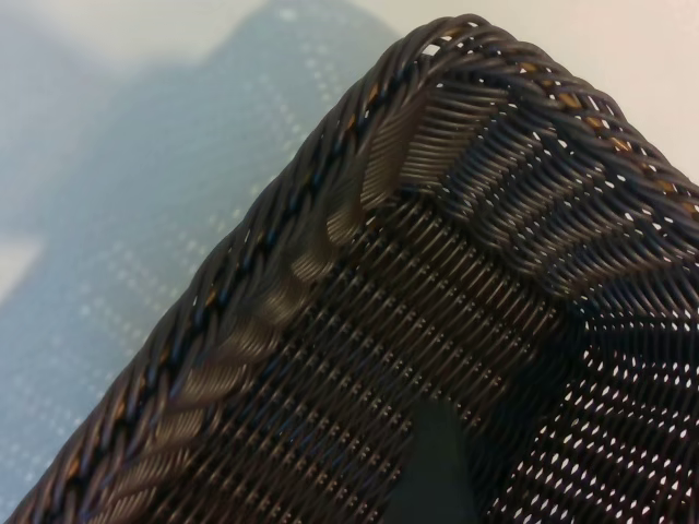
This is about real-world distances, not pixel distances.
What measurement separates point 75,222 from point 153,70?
82mm

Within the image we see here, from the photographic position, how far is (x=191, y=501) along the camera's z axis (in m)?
0.280

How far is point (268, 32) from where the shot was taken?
29.2cm

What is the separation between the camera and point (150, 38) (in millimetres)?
277

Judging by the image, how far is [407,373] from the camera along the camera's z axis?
0.307 meters

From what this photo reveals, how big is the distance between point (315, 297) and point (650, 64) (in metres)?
0.255

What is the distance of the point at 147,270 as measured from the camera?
0.899 feet

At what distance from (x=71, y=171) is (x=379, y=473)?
217 millimetres

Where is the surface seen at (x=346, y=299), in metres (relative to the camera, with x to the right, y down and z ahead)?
(-0.005, 0.028, 0.300)

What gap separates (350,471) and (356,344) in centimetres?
6.6

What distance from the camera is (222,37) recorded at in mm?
286

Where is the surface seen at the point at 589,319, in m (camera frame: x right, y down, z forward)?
(0.134, 0.041, 0.326)

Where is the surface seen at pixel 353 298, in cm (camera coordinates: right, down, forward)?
(-0.2, 2.7, 30.1)

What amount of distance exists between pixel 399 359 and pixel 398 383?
0.013 m

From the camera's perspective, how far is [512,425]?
32.1cm

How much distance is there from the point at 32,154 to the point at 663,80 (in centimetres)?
36.0

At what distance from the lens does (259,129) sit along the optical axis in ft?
0.950

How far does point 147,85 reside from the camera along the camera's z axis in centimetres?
27.6
